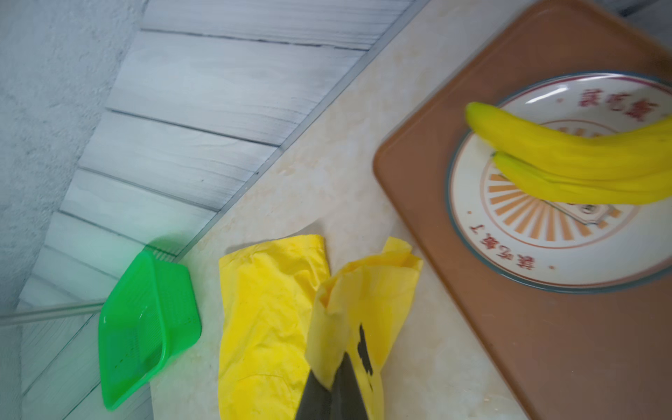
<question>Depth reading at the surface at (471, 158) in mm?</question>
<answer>Roughly 277 mm</answer>
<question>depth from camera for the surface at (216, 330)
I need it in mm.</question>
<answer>Roughly 545 mm</answer>
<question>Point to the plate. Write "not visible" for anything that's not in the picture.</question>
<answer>(472, 225)</answer>
